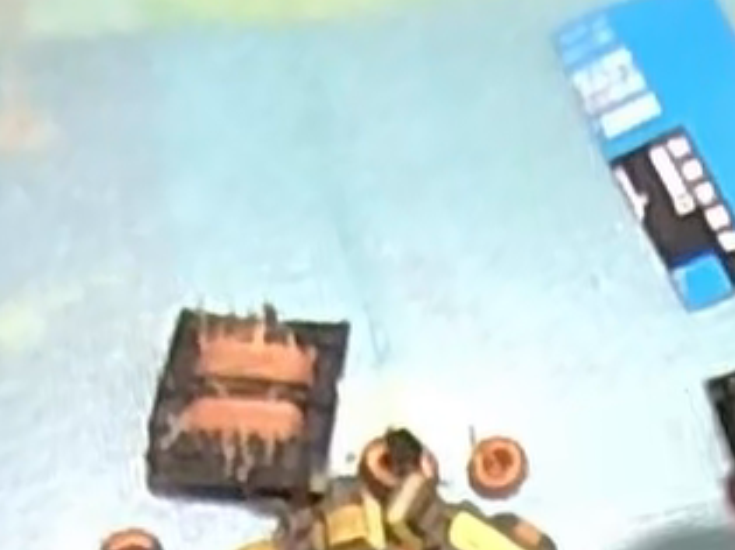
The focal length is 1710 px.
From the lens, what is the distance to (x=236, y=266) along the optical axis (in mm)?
520

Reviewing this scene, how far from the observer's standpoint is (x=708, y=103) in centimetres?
54.3

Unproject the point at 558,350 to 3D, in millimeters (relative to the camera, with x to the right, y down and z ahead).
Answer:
(58, 23, 514)

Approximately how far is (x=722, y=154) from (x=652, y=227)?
3.4cm

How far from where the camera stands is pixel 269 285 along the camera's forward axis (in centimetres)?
51.6

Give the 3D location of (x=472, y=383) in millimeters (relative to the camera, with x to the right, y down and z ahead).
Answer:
(31, 32, 507)

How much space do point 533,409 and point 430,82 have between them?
117mm

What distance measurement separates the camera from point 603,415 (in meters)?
0.50

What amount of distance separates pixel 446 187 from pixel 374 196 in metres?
0.02

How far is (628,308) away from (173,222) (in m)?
0.14

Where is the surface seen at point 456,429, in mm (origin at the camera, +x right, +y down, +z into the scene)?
(26, 46, 499)

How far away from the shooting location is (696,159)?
0.53 m

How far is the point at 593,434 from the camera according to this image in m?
0.50

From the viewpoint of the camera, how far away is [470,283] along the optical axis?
1.716 ft

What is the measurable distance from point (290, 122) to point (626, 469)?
15.4 centimetres

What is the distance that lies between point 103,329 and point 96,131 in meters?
0.07

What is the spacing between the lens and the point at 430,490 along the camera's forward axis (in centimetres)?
47.0

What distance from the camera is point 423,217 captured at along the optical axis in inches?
20.99
